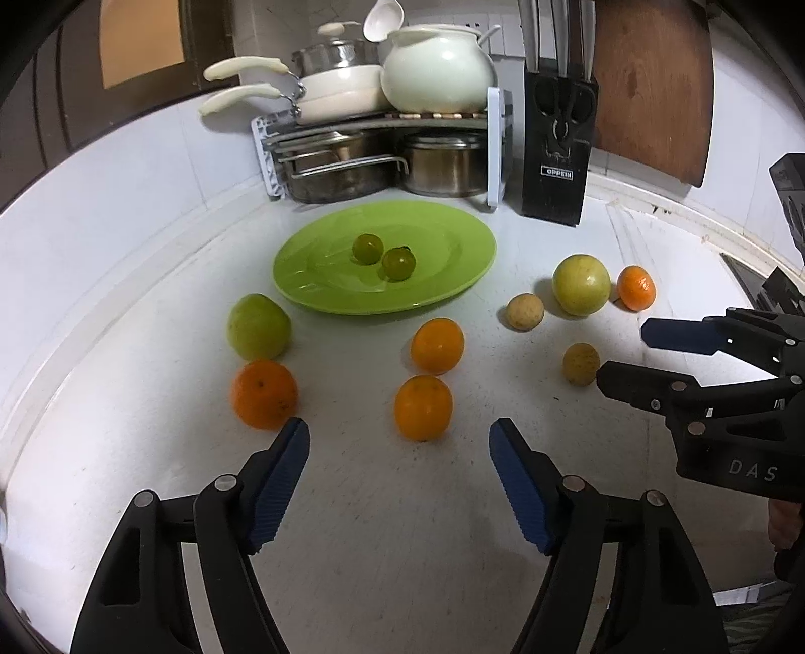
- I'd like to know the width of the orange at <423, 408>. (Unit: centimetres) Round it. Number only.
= 3
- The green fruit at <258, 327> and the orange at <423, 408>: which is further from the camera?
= green fruit
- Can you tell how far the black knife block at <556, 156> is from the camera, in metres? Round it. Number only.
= 0.29
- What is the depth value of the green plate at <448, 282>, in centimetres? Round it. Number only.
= 24
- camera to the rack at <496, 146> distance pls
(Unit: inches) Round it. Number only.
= 12
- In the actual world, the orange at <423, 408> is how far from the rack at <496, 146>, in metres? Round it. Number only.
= 0.31
